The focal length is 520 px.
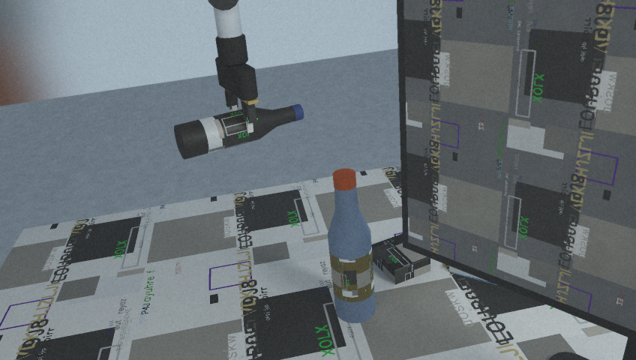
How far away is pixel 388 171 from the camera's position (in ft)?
3.827

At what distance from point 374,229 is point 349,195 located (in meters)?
0.306

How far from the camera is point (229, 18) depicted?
82.8 cm

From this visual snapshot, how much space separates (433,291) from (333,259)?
18.8cm

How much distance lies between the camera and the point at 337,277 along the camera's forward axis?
0.732 m

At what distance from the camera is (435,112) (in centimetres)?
55.1

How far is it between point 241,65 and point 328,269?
0.368 m

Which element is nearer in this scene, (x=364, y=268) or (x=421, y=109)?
(x=421, y=109)

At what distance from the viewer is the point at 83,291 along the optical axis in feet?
2.925

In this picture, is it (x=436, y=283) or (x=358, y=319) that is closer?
(x=358, y=319)

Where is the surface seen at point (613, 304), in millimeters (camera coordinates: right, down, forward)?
(284, 119, 503)

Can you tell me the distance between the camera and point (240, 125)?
90.0cm

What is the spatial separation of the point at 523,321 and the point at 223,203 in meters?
0.634

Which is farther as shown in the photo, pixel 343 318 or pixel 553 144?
pixel 343 318

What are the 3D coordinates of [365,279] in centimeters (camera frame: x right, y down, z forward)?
(6.7, 13.9, 73.1)

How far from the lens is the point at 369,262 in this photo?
72.5 cm

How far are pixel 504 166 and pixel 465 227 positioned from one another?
0.096 meters

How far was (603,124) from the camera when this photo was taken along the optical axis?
17.35 inches

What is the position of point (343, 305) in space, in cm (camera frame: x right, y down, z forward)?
(3.7, 18.1, 75.2)

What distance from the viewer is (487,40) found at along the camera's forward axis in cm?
47.9

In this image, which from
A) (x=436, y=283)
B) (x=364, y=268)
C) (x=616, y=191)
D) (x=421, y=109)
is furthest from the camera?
(x=436, y=283)

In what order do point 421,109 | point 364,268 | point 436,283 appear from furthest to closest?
point 436,283 → point 364,268 → point 421,109

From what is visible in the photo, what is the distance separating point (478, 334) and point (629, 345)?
225mm
